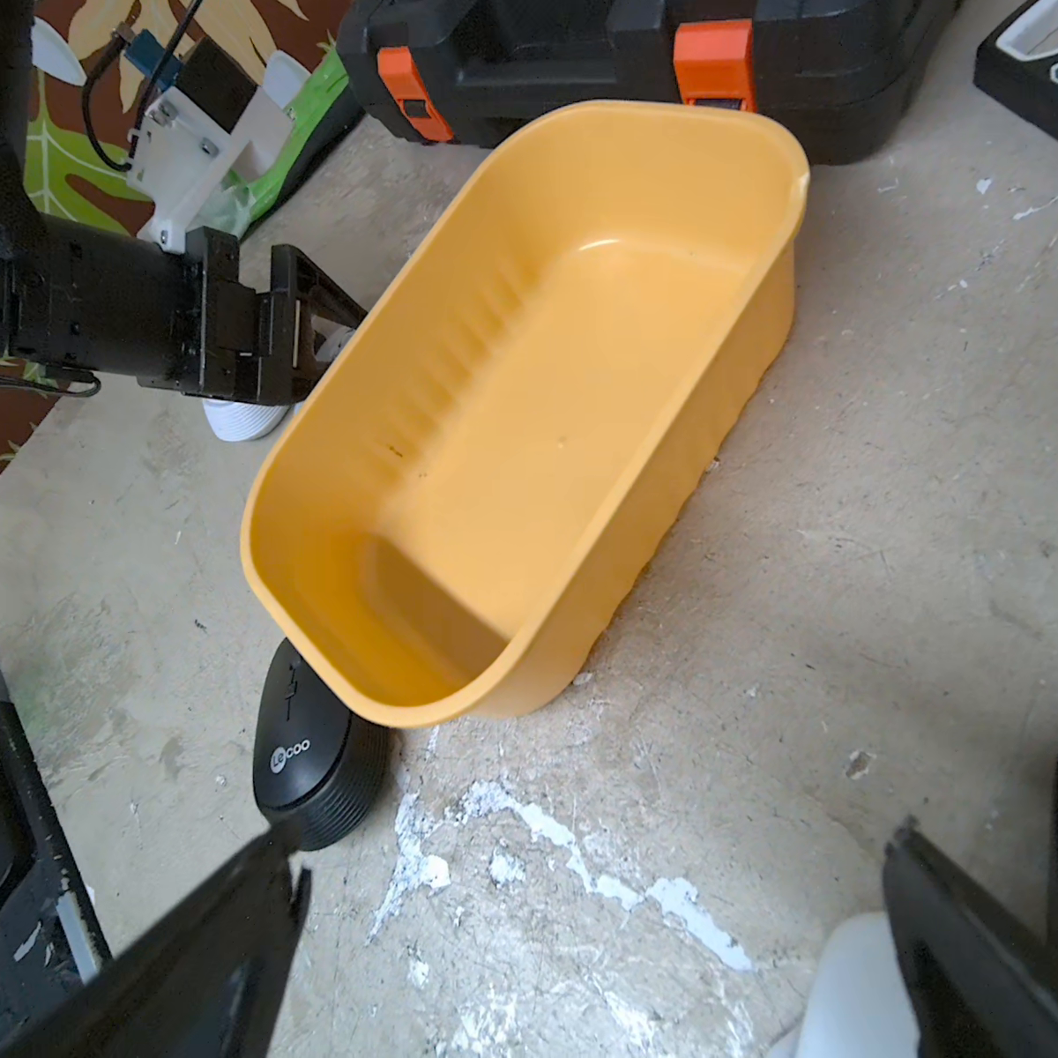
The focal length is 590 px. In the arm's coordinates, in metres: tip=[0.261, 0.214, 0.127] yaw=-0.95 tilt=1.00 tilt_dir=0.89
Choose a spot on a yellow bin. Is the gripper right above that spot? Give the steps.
Yellow bin: pixel (481, 472)
Spot straight below the gripper: (725, 865)
Error right in the image ≈ -0.103 m
Error up in the image ≈ 0.161 m
Image right, in the arm's axes = (cos(yaw), sin(yaw)) = (cos(-0.95), sin(-0.95)) = (0.582, -0.813)
Image up, in the arm's axes = (-sin(yaw), cos(yaw)) = (0.813, 0.582)
Move = error right × image right + error up × image up = -0.103 × (0.582, -0.813) + 0.161 × (0.813, 0.582) = (0.071, 0.177) m
Goal = tip + move = (0.261, 0.214) + (0.071, 0.177) = (0.332, 0.391) m
Length of the move = √(0.071² + 0.177²) = 0.191 m
Lined up (within 0.02 m)? 0.191 ≥ 0.02, so no
